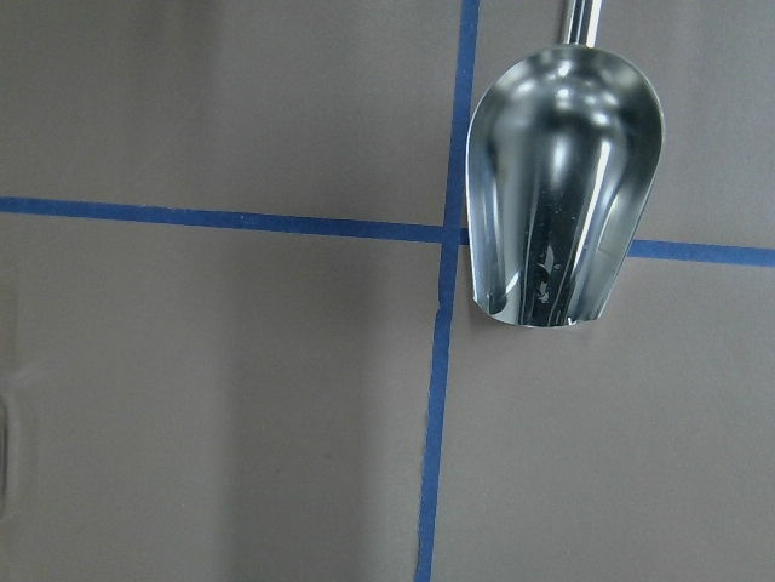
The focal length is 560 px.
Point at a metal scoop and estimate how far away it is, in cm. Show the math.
Position in the image: (563, 183)
Endpoints: (465, 163), (658, 163)
Apparent span = 658 − 465 = 193 px
True span ≈ 9.6 cm
Distance = focal length × true span / apparent span = 560 × 9.6 / 193 = 27.9 cm
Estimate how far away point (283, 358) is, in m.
0.34
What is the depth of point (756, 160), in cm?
31.4
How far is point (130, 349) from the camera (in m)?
0.35
